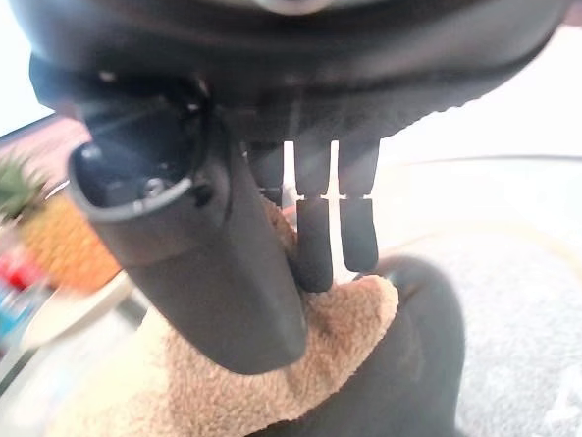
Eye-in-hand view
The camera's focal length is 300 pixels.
Q1. How much extra depth does the surface at column 268, row 311 have over the surface at column 255, row 35? Roughly is fine.
A1. roughly 30 millimetres

Q2. distance camera the surface at column 456, row 374
Roughly is fine.
A2. roughly 131 millimetres

Q3. camera to the surface at column 436, row 416 distance pls
Roughly is fine.
A3. roughly 126 millimetres

Q4. Tell me the distance from the viewpoint to the surface at column 285, row 245. Roughly is fine.
A4. roughly 102 millimetres

Q5. how far the surface at column 285, row 245 from the surface at column 255, row 35
Roughly is fine.
A5. roughly 68 millimetres

Q6. Work out how far the surface at column 511, row 420 is from the camera's viewpoint. Roughly is fine.
A6. roughly 117 millimetres

